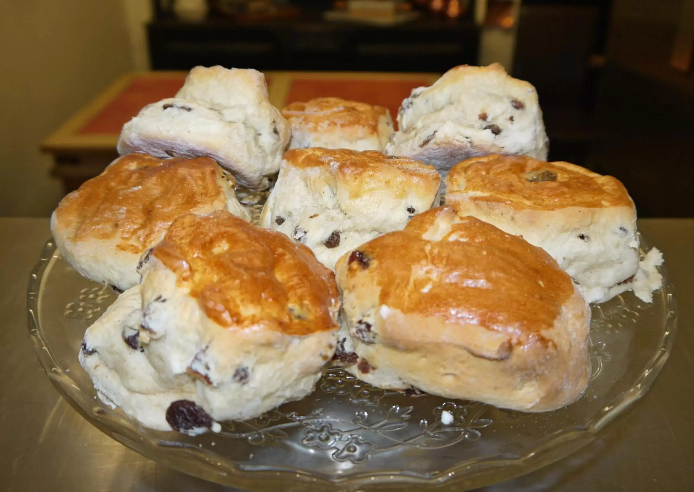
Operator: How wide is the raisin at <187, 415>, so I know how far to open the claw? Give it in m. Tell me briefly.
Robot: Best guess: 0.009m.
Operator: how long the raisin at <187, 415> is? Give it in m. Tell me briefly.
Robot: Approximately 0.013m.
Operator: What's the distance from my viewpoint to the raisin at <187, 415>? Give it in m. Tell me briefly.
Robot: Somewhere near 0.222m.
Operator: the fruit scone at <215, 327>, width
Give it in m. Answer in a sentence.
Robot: It measures about 0.074m.
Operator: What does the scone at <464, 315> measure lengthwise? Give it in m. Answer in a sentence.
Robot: It's 0.076m long.
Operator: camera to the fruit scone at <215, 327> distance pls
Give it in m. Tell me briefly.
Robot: 0.214m or so.
